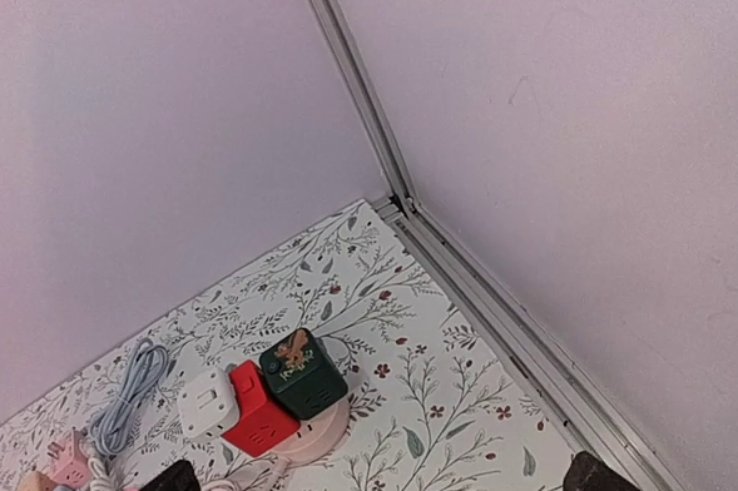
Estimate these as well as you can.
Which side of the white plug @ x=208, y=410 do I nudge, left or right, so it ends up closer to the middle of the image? left
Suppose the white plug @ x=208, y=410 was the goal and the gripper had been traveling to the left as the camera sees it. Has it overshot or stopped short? stopped short
